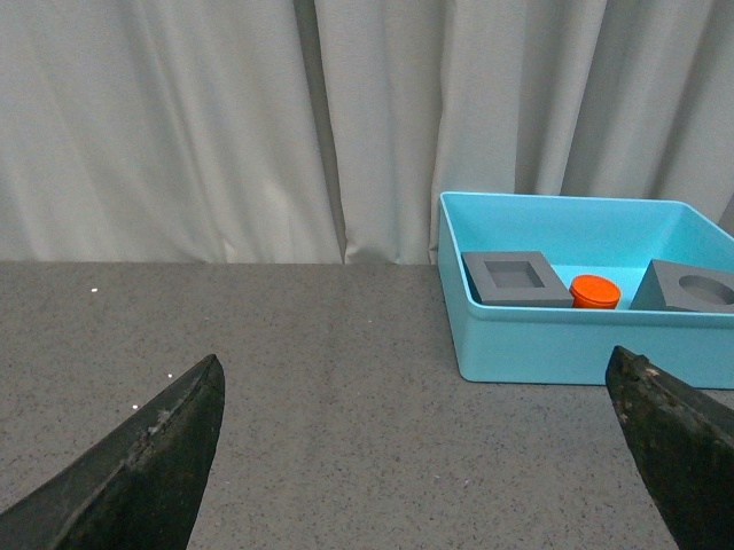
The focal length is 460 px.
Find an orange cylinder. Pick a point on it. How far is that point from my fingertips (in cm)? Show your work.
Where the fingertips would meet: pixel (412, 364), depth ≈ 10.2 cm
Orange cylinder: pixel (592, 291), depth ≈ 44.6 cm
Forward = object depth - fingertip depth = 44.6 - 10.2 = 34.4 cm
Right of the fingertips ≈ 21.1 cm
Down from the fingertips ≈ -0.9 cm
Straight-line distance = sqrt(forward^2 + right^2 + down^2) = sqrt(34.4^2 + 21.1^2 + (-0.9)^2) = 40.4 cm
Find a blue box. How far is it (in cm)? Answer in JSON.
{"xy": [643, 237], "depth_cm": 60.9}
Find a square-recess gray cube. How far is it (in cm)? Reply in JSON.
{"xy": [506, 277], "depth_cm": 47.6}
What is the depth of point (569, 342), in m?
0.407
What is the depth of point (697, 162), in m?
0.585
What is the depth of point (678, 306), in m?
0.435
